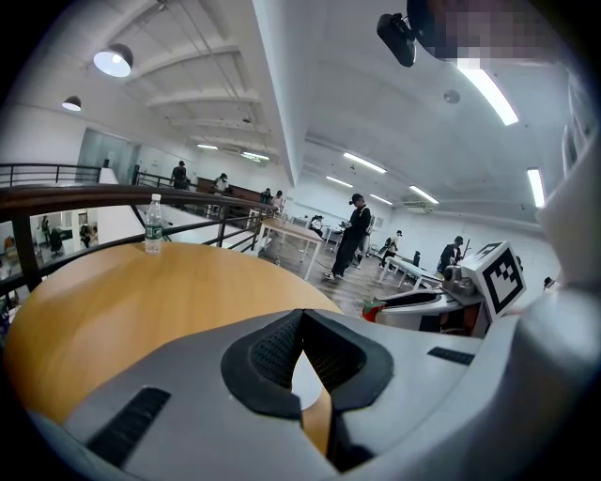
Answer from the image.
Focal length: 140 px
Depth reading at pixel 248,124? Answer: 3.62 m
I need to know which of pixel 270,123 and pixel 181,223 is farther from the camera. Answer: pixel 181,223
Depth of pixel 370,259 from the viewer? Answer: 5.26 m
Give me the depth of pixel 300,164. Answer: 4.78 m
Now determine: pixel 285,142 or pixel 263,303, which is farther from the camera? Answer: pixel 285,142
